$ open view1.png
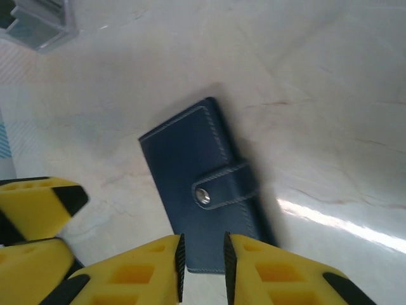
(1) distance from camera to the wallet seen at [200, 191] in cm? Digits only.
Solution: 15.2
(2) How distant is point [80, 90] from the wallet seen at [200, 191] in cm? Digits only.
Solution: 19.4
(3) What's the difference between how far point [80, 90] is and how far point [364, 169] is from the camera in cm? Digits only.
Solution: 15.9
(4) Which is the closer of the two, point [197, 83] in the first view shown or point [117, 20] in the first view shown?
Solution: point [197, 83] in the first view shown
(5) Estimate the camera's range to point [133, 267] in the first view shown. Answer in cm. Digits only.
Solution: 7.1
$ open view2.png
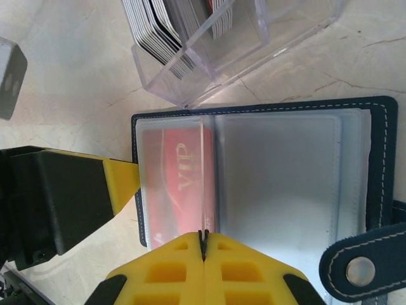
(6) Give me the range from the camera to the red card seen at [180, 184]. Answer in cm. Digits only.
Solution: 15.3
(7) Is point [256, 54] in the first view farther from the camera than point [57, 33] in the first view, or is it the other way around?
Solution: point [57, 33] in the first view
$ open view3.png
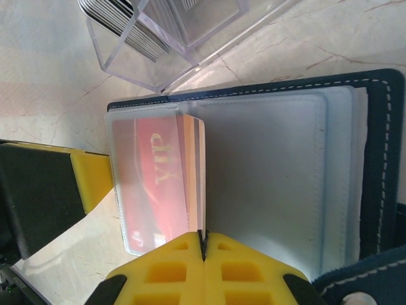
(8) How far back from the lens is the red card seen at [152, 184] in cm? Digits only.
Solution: 14.1
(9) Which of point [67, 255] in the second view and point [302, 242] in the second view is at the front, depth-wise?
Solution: point [302, 242] in the second view
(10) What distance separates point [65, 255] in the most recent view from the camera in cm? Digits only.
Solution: 27.4
